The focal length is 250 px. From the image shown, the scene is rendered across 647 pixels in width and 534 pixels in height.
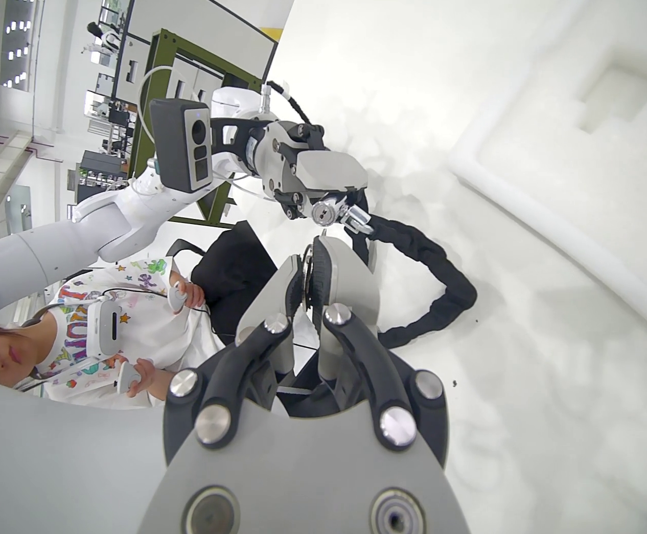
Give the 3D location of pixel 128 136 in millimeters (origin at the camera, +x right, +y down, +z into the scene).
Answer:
(-3698, -2454, 4199)

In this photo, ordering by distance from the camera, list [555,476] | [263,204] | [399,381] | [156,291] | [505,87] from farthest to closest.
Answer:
[156,291] > [263,204] > [555,476] > [505,87] > [399,381]

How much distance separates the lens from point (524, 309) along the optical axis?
211mm

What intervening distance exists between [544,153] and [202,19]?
1.744m

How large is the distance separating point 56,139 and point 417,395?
6.915m

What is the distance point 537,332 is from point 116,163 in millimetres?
5553

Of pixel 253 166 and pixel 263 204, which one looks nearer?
pixel 253 166

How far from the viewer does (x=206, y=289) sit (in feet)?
2.414

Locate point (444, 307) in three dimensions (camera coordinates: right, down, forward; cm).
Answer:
(11.8, 3.9, 24.1)

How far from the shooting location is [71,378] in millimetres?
565

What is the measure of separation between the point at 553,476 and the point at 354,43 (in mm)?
548

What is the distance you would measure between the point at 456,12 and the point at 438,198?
203 mm

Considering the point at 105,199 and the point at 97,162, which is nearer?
the point at 105,199

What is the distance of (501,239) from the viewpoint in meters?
0.221

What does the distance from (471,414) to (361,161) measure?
324 millimetres

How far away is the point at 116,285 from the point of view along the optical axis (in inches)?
28.33

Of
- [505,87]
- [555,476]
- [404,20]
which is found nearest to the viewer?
[505,87]

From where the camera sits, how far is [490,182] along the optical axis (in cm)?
18.9

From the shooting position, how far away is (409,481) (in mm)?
51

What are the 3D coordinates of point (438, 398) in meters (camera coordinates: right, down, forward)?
(0.032, 0.037, 0.068)

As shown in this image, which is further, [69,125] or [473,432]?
[69,125]

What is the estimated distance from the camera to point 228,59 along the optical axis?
1.283m

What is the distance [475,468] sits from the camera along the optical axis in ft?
0.791
